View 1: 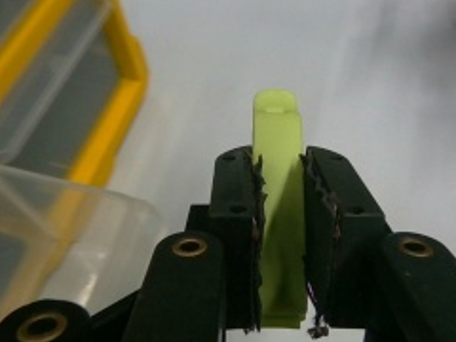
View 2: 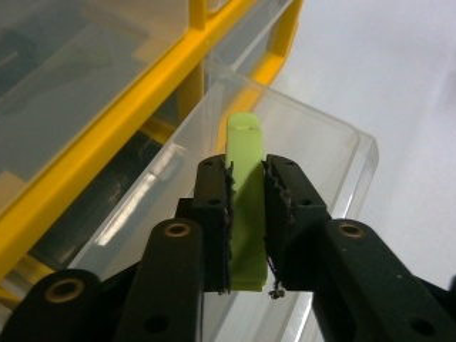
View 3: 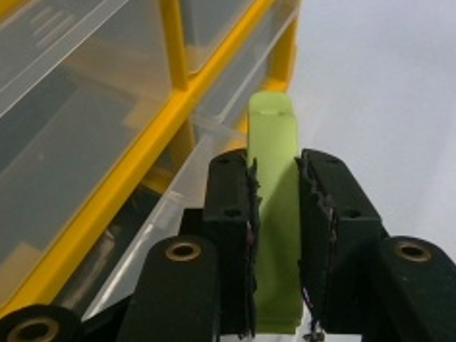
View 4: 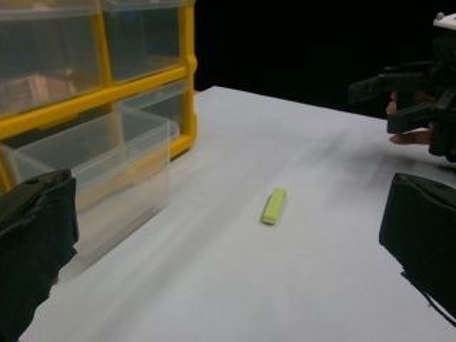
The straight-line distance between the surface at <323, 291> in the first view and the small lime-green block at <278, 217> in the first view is 2 cm.
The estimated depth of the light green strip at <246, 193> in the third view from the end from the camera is 9 cm.
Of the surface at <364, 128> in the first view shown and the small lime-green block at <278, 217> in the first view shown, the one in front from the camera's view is the small lime-green block at <278, 217> in the first view shown.
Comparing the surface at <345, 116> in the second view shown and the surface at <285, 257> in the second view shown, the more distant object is the surface at <345, 116> in the second view shown.
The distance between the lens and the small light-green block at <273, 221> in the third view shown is 9 cm.
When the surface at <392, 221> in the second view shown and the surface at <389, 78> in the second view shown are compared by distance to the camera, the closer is the surface at <392, 221> in the second view shown.
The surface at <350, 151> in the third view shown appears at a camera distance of 32 cm.
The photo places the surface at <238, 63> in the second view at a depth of 16 cm.
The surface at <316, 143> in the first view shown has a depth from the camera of 30 cm.
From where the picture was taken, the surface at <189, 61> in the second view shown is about 13 cm away.
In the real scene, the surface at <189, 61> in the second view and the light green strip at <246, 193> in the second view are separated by 7 cm, point to point.
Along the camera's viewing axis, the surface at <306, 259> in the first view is 8 cm out.
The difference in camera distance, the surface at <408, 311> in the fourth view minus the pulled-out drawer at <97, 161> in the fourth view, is 4 cm.
